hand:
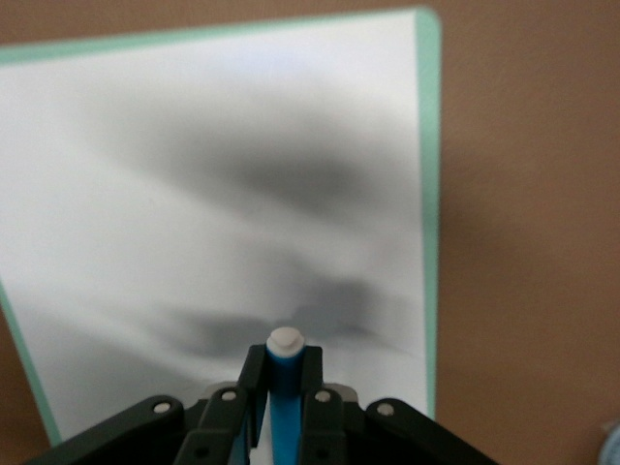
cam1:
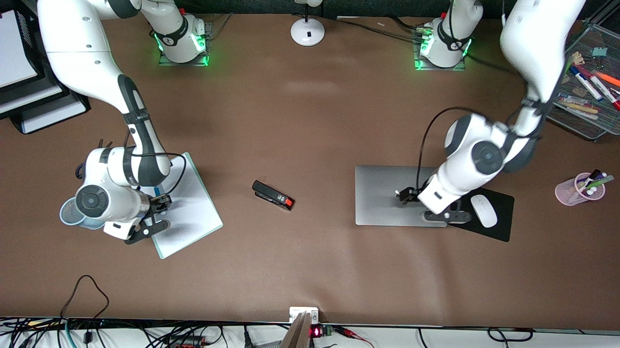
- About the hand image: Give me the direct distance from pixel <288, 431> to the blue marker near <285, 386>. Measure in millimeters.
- 27 millimeters
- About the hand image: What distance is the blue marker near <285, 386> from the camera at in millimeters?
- 160 millimeters
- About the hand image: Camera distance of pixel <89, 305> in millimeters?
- 191 millimeters
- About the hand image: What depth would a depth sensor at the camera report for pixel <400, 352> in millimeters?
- 199 millimeters
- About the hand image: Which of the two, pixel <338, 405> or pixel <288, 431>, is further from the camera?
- pixel <288, 431>
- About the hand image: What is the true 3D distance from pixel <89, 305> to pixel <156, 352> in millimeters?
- 42 millimeters
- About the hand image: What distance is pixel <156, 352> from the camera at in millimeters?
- 199 millimeters
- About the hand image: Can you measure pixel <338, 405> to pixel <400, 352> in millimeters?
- 94 millimeters
